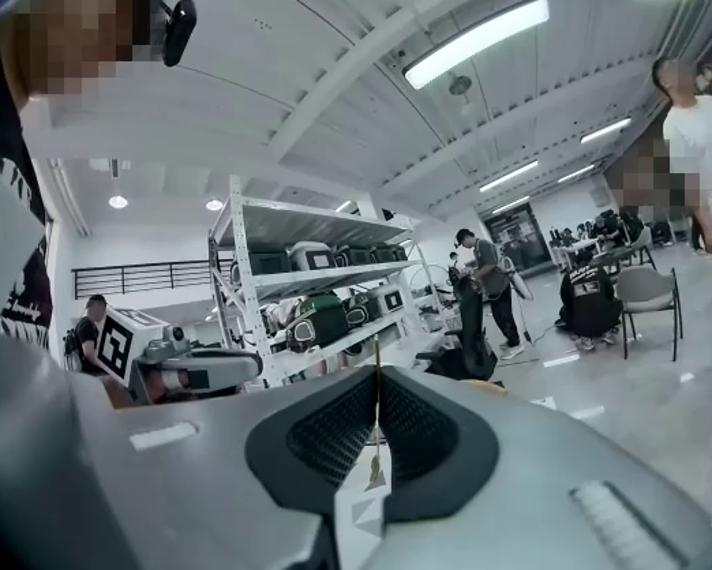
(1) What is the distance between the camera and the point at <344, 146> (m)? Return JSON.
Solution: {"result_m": 2.06}
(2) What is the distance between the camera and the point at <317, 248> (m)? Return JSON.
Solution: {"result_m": 1.37}
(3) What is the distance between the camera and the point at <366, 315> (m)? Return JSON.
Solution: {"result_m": 1.50}
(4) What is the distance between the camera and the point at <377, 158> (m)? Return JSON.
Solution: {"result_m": 2.41}
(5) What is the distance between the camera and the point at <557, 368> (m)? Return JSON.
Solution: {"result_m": 1.29}
